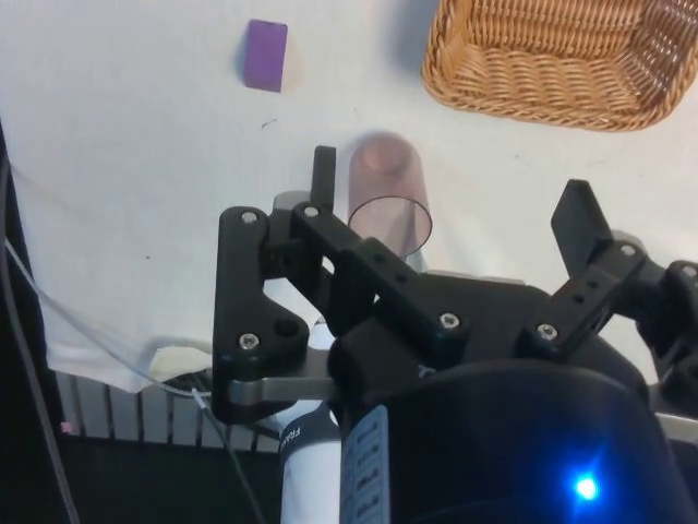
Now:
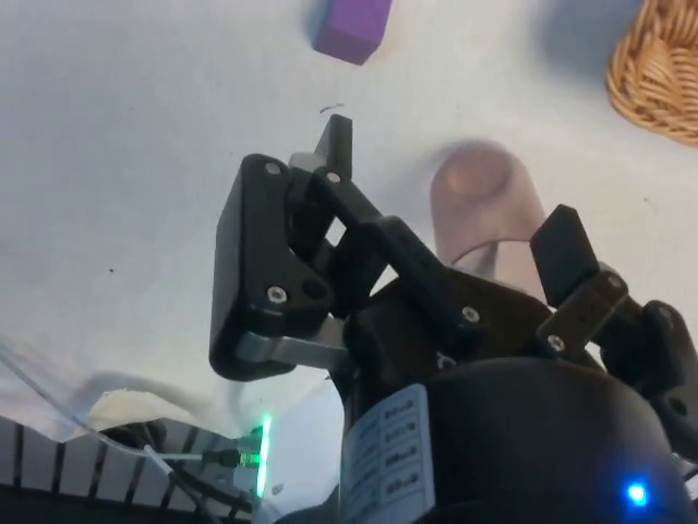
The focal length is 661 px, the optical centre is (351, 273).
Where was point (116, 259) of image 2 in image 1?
[148, 249]
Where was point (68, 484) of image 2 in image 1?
[150, 432]
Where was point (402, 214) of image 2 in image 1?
[341, 190]
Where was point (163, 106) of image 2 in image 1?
[157, 138]
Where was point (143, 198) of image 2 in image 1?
[158, 203]
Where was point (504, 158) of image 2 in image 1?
[401, 142]
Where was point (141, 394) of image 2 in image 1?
[185, 349]
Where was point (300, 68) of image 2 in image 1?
[241, 100]
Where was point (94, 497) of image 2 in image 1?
[171, 442]
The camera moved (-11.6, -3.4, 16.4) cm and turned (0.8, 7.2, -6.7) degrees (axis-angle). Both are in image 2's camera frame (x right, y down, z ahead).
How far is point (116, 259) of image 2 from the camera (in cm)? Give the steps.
Match in image 1: (148, 249)
Lens distortion: small
With the camera's turn undone = (148, 249) rotated by (-0.8, -7.2, 6.7) degrees = (57, 228)
Disparity in x = 57 - 116 = -59 px
Pixels from centre = 57 - 351 = -294 px
Depth = (focal length * move right - pixels from centre * move ahead) / disparity = (661 * (-11.6) - (-294) * 16.4) / (-59) = (-7667.6 - (-4821.6)) / (-59) = -2846 / (-59) = 48.2 cm
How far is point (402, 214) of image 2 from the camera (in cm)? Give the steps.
Match in image 1: (341, 190)
Lens distortion: small
With the camera's turn undone = (341, 190) rotated by (-0.8, -7.2, 6.7) degrees = (267, 193)
Disparity in x = 267 - 402 = -135 px
Pixels from centre = 267 - 351 = -84 px
Depth = (focal length * move right - pixels from centre * move ahead) / disparity = (661 * (-11.6) - (-84) * 16.4) / (-135) = (-7667.6 - (-1377.6)) / (-135) = -6290 / (-135) = 46.6 cm
